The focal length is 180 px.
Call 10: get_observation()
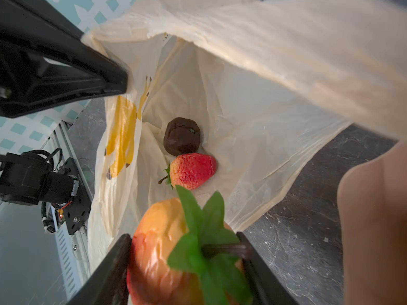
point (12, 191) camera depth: 27.5 cm
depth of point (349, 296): 14.3 cm
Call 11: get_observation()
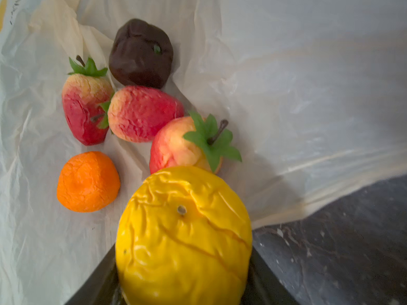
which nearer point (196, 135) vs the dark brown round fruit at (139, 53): point (196, 135)
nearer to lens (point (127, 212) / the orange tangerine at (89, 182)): point (127, 212)
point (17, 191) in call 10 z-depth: 28.1 cm
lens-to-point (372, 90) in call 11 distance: 13.5 cm
